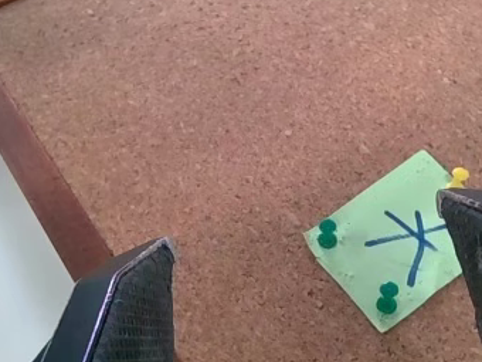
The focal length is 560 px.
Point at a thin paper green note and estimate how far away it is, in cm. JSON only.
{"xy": [394, 240], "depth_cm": 23.8}
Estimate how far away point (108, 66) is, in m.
0.292
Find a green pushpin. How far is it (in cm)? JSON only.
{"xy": [387, 290], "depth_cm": 22.2}
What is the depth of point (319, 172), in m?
0.257
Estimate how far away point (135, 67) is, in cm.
29.2
